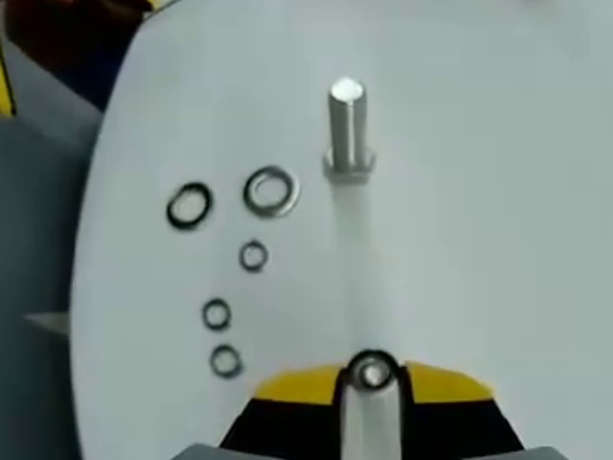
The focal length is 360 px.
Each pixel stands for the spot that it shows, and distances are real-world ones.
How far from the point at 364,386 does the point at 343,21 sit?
307mm

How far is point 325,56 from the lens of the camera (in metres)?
0.276

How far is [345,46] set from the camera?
279mm

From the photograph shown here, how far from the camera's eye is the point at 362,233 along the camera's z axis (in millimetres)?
206

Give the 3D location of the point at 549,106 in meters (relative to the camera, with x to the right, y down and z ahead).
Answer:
(0.192, -0.099, 0.228)

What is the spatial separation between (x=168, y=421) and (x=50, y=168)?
0.759 feet

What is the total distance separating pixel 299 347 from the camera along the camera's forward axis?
0.605ft

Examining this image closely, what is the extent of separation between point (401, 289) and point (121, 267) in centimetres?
17.9

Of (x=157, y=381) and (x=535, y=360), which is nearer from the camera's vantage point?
(x=535, y=360)

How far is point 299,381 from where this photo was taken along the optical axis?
0.094 meters

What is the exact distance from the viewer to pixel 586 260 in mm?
176

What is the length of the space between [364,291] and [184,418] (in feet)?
0.414

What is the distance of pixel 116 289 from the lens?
21.3 centimetres

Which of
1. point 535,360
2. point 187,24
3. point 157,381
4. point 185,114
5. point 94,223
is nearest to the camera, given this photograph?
point 535,360

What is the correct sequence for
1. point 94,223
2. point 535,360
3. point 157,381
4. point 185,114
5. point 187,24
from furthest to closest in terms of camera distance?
point 187,24 → point 185,114 → point 94,223 → point 157,381 → point 535,360

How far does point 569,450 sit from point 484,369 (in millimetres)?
78

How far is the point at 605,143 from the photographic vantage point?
20.7 centimetres

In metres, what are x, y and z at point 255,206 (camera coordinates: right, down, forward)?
(-0.032, -0.014, 0.222)

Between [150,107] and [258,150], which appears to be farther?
[150,107]

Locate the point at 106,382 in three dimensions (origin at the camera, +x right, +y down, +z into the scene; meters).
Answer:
(-0.129, 0.096, 0.188)

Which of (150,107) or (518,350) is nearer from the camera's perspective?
(518,350)

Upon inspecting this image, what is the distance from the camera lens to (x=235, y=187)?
0.232 metres

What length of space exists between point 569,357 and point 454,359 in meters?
0.072
